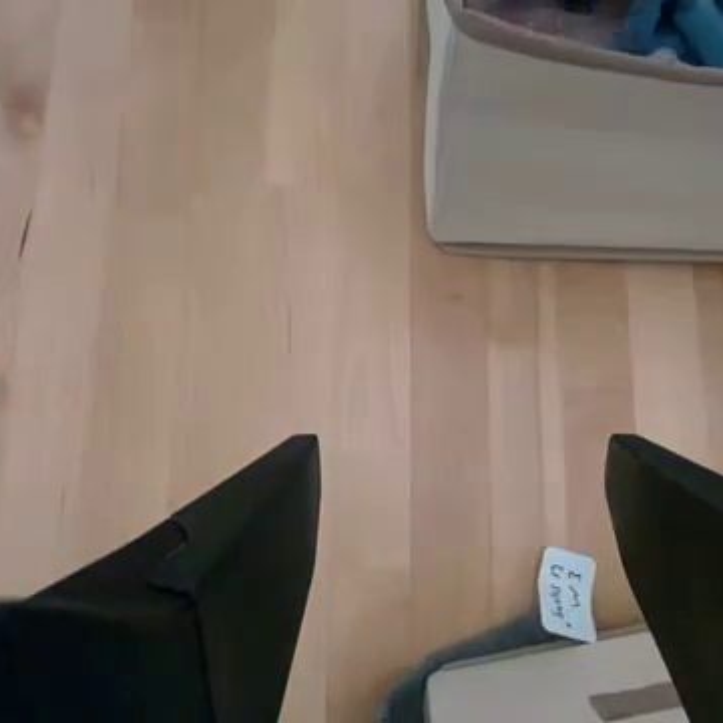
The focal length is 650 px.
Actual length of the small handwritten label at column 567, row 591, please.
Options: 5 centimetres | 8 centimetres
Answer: 5 centimetres
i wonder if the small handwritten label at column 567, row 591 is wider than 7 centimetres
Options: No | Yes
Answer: No
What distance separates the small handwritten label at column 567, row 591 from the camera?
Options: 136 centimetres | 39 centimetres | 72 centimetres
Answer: 39 centimetres
